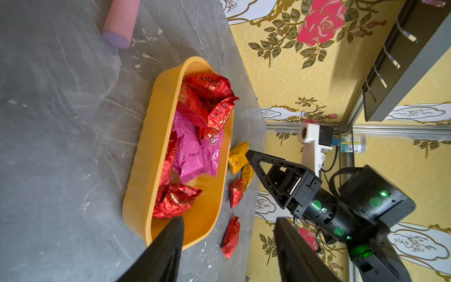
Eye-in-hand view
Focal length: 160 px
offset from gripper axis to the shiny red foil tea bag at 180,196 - left 0.068m, down 0.091m
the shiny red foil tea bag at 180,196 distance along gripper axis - 0.109m
